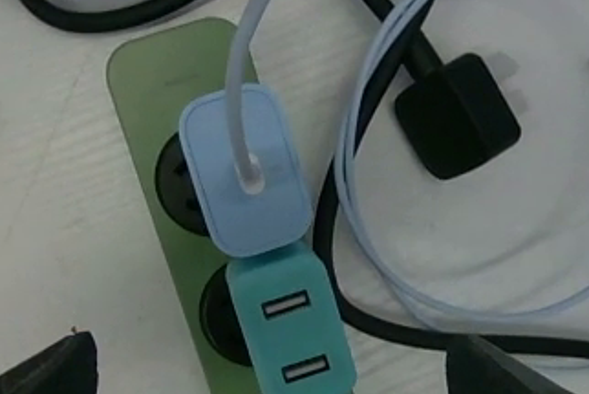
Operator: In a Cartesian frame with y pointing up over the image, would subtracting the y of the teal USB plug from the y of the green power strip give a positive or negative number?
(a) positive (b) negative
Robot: a
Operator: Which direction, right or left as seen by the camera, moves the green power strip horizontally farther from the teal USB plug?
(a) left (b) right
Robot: a
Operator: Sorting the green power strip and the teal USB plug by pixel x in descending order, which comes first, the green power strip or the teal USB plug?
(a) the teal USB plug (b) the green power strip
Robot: a
